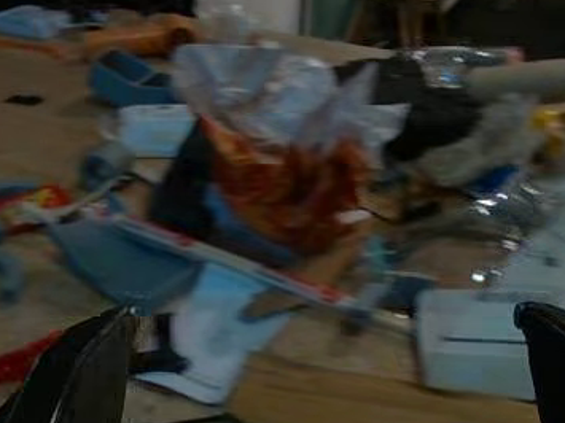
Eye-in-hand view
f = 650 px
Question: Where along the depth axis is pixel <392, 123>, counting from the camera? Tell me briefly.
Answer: The depth is 38.4 cm.

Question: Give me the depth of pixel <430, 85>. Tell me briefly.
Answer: Close to 50.7 cm.

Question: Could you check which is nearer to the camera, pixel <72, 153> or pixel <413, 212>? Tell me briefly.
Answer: Pixel <413, 212>, it seems.

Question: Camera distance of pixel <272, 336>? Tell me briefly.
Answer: The depth is 32.3 cm.

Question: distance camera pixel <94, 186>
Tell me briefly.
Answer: The camera is 45.0 cm from pixel <94, 186>.

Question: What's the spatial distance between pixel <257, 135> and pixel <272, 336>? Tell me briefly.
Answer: About 11.4 cm apart.

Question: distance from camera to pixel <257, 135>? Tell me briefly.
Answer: Roughly 36.6 cm from the viewpoint.

